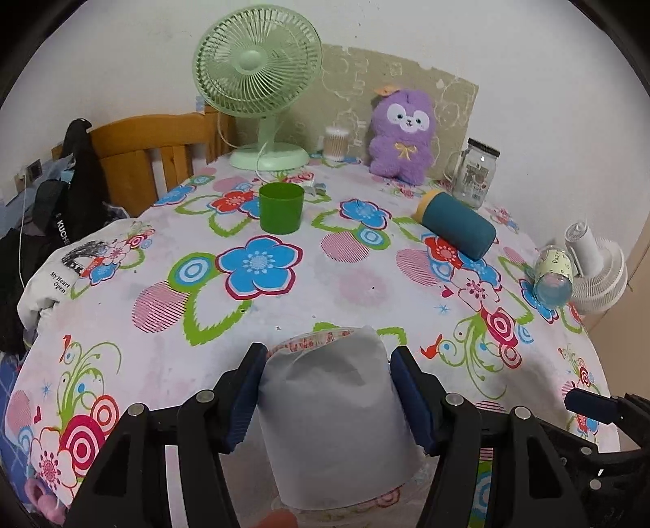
Would you mind estimating how wide the green cup is?
A) 9.2 cm
B) 2.5 cm
C) 4.8 cm
D) 17.7 cm
=> C) 4.8 cm
Which is closer to the camera if you compare the teal bottle and the purple plush toy?
A) the purple plush toy
B) the teal bottle
=> B) the teal bottle
Distance, the green desk fan at x=258, y=81 to the flowered tablecloth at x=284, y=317?
A) 35.5 cm
B) 17.0 cm
=> A) 35.5 cm
Distance between the teal bottle at x=457, y=230 and the green cup at x=281, y=208 please
A) 21.8 cm
B) 7.8 cm
C) 13.0 cm
=> A) 21.8 cm
